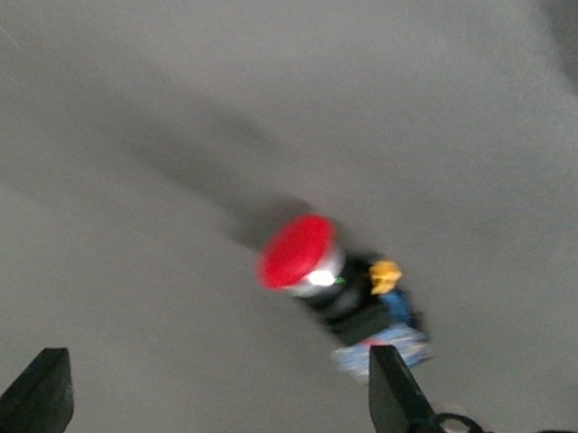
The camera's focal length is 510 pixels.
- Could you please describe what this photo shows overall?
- A push button with a rounded red cap, a silvery collar and a dark body lies on a plain grey surface, with small yellow and blue parts and something clear and shiny at its other end. The image is rather blurry, and a soft shadow stretches away from the button. Dark gripper fingers reach in at the bottom edge.
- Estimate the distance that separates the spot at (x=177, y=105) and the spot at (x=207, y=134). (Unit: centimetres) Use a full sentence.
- The spot at (x=177, y=105) and the spot at (x=207, y=134) are 1.8cm apart.
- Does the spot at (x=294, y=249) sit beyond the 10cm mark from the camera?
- Yes
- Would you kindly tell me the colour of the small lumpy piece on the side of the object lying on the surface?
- It is yellow.
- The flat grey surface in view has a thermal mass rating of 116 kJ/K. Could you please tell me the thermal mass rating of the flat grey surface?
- Its thermal mass rating is 116 kJ/K.
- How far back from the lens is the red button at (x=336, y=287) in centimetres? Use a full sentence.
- The red button at (x=336, y=287) is at a depth of 22.1cm.
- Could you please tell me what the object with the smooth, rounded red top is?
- It is a push button.
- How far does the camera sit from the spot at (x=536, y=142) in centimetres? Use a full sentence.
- The spot at (x=536, y=142) is at a depth of 20.2cm.
